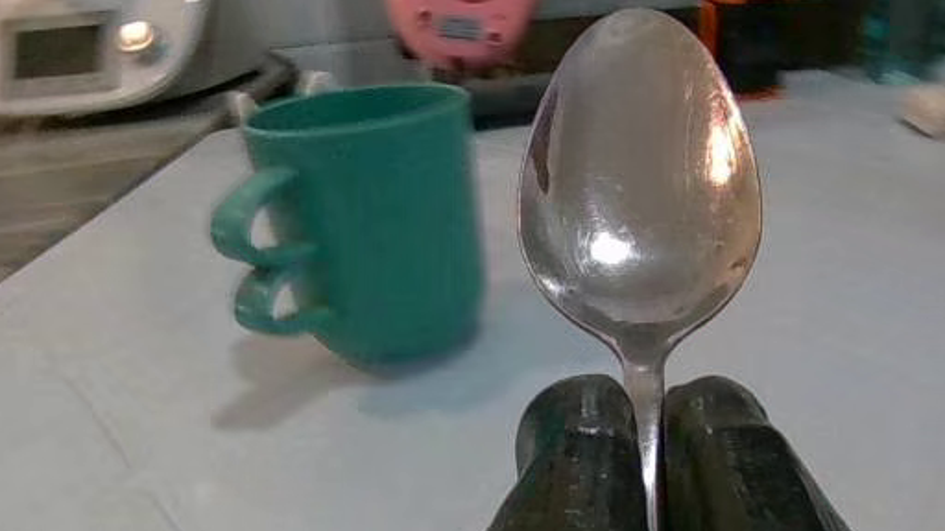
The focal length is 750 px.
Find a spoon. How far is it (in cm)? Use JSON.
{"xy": [641, 194], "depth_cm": 11.9}
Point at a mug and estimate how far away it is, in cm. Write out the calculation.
Pixel: (362, 177)
Opposite edges: (213, 239), (474, 217)
Apparent size = sqrt((474 - 213)^2 + (239 - 217)^2) = 262 px
Physical size ≈ 9.0 cm
Depth = focal length * physical size / apparent size = 750 * 9.0 / 262 = 25.8 cm
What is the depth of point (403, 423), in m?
0.253
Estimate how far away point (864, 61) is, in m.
0.640
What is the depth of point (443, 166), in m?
0.254
